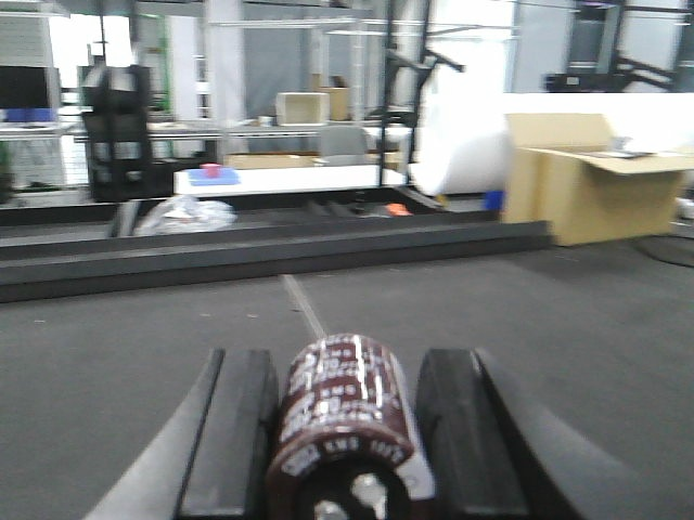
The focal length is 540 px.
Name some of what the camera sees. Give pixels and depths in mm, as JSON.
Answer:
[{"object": "cardboard box", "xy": [585, 179], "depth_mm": 1245}, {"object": "grey table", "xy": [129, 367], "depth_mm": 800}]

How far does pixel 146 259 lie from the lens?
1060 millimetres

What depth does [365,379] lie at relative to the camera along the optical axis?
0.320ft

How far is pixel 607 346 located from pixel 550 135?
675 mm

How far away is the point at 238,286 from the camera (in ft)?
3.608

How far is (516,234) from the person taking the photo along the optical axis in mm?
1284

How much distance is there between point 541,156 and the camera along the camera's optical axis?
1.294m

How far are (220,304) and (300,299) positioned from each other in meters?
0.151

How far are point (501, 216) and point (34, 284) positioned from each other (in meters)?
1.142

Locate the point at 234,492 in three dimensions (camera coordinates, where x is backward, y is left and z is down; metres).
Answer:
(-0.073, 0.015, 0.034)

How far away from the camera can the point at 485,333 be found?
910mm

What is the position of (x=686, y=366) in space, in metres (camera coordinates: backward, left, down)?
(-0.826, -0.521, 0.189)

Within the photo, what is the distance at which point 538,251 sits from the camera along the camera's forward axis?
130.9cm

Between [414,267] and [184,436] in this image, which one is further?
[414,267]

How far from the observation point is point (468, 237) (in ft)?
4.135

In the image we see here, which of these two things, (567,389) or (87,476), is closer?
(87,476)

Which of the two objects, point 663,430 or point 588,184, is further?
point 588,184

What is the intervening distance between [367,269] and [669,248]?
30.25 inches
